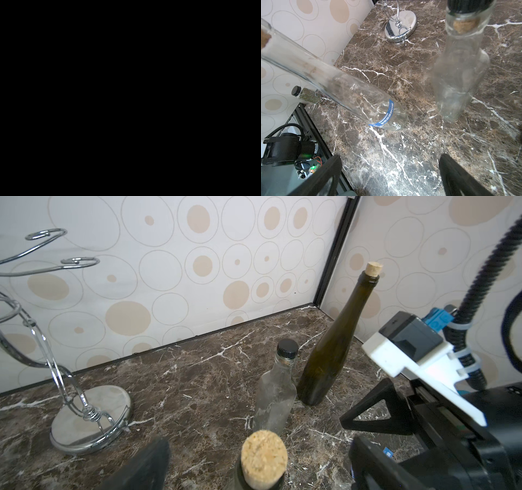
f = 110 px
To get my fingers lined up with the blue label near (x=387, y=116), which way and how far do I move sideways? In cm, please. Leave out the unit. Use signs: + is right.
Answer:
-0.8
How far should the end effector advance along its axis to be level with the blue label near (x=387, y=116)? In cm, please. Leave out the unit.
Answer:
10.6
